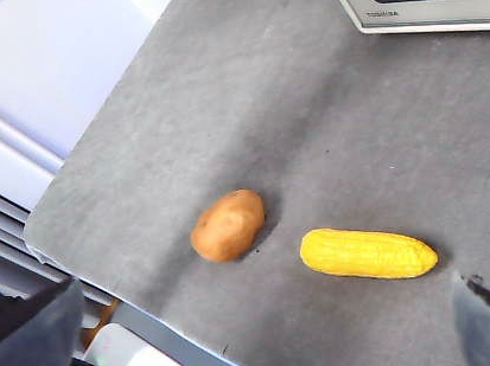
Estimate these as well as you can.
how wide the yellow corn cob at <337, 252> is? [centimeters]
about 3.9cm
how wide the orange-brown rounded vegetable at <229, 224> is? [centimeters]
about 6.2cm
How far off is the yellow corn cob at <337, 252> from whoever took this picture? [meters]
about 0.489m
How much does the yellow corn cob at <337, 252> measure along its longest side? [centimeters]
about 12.7cm
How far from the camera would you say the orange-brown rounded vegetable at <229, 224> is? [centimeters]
about 57.4cm
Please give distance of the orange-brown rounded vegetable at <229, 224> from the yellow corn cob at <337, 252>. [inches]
about 5.4in
